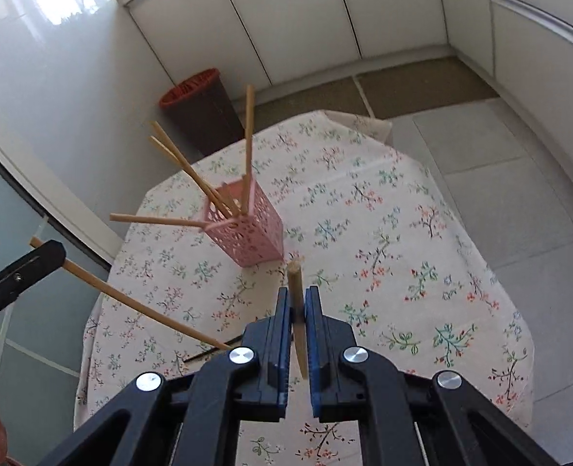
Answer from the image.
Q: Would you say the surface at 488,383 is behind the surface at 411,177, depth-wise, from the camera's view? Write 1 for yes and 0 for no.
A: 0
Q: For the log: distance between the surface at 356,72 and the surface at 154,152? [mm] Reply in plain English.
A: The distance is about 889 millimeters.
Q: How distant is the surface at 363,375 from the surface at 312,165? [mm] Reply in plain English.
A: About 459 millimeters, straight-line.
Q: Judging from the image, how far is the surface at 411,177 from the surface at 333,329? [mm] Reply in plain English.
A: Somewhere around 372 millimeters.
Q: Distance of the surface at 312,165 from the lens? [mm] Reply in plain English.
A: Roughly 504 millimeters.
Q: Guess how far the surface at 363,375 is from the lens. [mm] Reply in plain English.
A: Close to 72 millimeters.
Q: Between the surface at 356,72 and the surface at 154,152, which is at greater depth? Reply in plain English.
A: The surface at 356,72 sits farther back.
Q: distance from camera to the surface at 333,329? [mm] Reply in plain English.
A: 96 millimeters, roughly.
